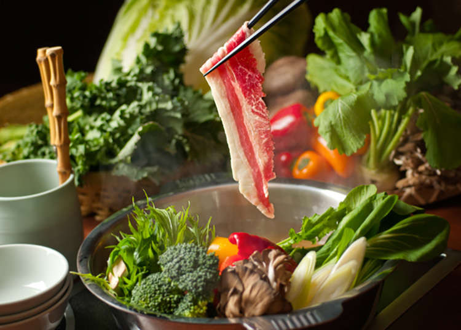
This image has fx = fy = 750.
which is nearer, the stainless steel pot @ x=230, y=221 or the slice of raw beef
The nearer to the camera, of the stainless steel pot @ x=230, y=221 and the slice of raw beef, is the slice of raw beef.
which is nearer, the spot at x=174, y=251 or the spot at x=40, y=225
The nearer to the camera, of the spot at x=174, y=251 and the spot at x=40, y=225, is the spot at x=174, y=251.
which is nearer, the spot at x=57, y=63 or the spot at x=335, y=42
The nearer to the camera, of the spot at x=57, y=63 and the spot at x=335, y=42, is the spot at x=57, y=63.
how far is it the stainless steel pot @ x=230, y=221 to the slice of raw beef @ x=244, y=117
The stainless steel pot @ x=230, y=221 and the slice of raw beef @ x=244, y=117 are 16.3 cm apart.
